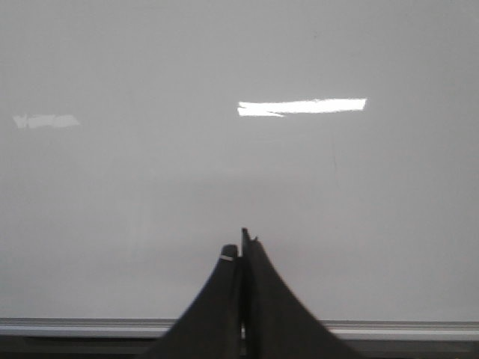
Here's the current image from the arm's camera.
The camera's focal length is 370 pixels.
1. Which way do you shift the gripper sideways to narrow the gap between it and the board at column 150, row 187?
left
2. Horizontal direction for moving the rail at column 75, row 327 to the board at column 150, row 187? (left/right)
right
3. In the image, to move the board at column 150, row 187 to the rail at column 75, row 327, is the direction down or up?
down
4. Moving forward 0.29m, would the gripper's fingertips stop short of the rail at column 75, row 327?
Nope
